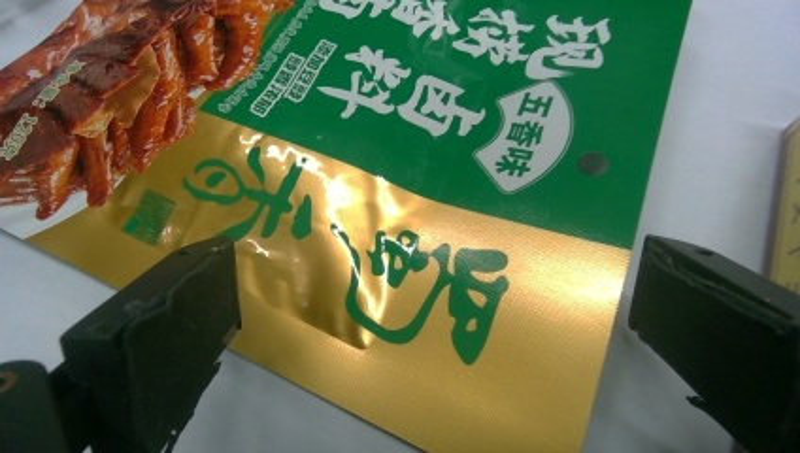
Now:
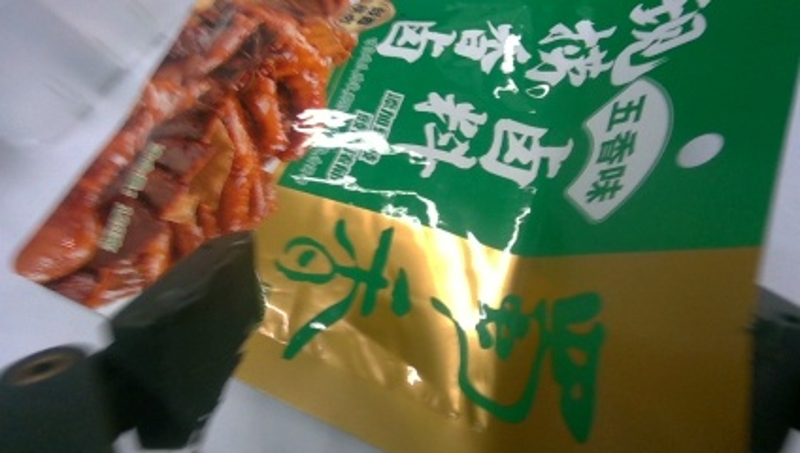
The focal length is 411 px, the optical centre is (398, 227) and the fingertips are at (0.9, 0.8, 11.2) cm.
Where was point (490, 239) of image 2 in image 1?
[397, 178]
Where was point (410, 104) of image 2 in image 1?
[341, 53]
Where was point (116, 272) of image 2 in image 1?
[6, 180]
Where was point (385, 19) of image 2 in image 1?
out of view
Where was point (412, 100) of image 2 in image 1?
[343, 50]
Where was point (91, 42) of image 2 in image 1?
out of view
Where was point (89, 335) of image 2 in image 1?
out of view
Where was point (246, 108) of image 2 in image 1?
[180, 38]
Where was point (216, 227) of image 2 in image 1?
[126, 144]
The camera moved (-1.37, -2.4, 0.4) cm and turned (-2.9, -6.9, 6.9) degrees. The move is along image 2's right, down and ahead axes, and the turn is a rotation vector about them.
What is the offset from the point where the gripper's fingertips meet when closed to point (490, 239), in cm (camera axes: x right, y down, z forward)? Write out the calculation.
In image 1: (397, 178)
Lens distortion: small
Without the rotation = (397, 178) rotated by (2.9, 6.9, -6.9) degrees = (440, 154)
Parallax in y = 154 - 239 = -85 px
Pixels from centre = 154 - 227 = -73 px
Depth = (focal length * move down - pixels from centre * move ahead) / parallax = (411 * (-2.4) - (-73) * 0.4) / (-85) = (-986.4 - (-29.2)) / (-85) = -957.2 / (-85) = 11.3 cm
Right of the camera = (x - centre x) * depth / focal length = (490 - 398) * 11.3 / 411 = 2.5 cm
Down from the camera = (y - centre y) * depth / focal length = (239 - 227) * 11.3 / 411 = 0.3 cm
From the fingertips = (right, down, depth) - fingertips = (2.5, 0.3, 11.3) - (0.9, 0.8, 11.2) = (1.6, -0.5, 0.1) cm
Would the fingertips close on that exact spot? yes
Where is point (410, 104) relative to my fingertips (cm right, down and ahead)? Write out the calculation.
In image 1: (341, 53)
Lens distortion: small
Without the rotation = (341, 53) rotated by (2.9, 6.9, -6.9) degrees = (368, 36)
Parallax in y = 36 - 104 = -68 px
Pixels from centre = 36 - 227 = -191 px
Depth = (focal length * move down - pixels from centre * move ahead) / parallax = (411 * (-2.4) - (-191) * 0.4) / (-68) = (-986.4 - (-76.4)) / (-68) = -910 / (-68) = 13.4 cm
Right of the camera = (x - centre x) * depth / focal length = (410 - 398) * 13.4 / 411 = 0.4 cm
Down from the camera = (y - centre y) * depth / focal length = (104 - 227) * 13.4 / 411 = -4.0 cm
From the fingertips = (right, down, depth) - fingertips = (0.4, -4.0, 13.4) - (0.9, 0.8, 11.2) = (-0.5, -4.8, 2.2) cm
Would the fingertips close on that exact spot? no
